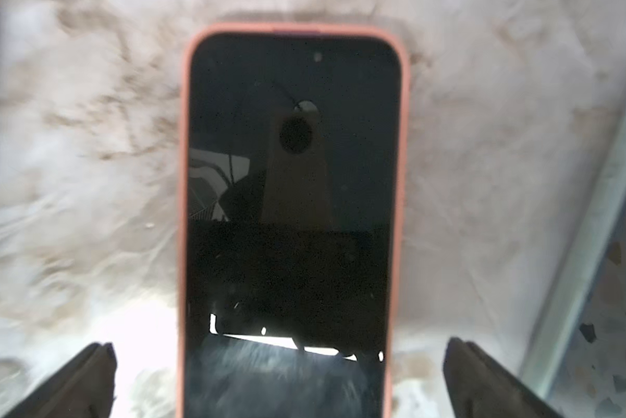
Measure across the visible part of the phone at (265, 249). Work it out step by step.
Physical span ~ 7.3 cm
Edge pixels: (180, 246), (398, 254)
Span in the image = sqrt((398 - 180)**2 + (254 - 246)**2) = 218 px
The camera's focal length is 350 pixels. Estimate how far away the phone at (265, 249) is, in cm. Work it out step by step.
Depth = focal length * physical span / span in the image = 350 * 7.3 / 218 = 11.7 cm
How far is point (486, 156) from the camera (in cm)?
12.4
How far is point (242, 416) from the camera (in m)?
0.120
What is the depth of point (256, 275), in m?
0.117
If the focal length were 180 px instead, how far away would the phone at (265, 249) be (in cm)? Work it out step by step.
Depth = focal length * physical span / span in the image = 180 * 7.3 / 218 = 6.0 cm
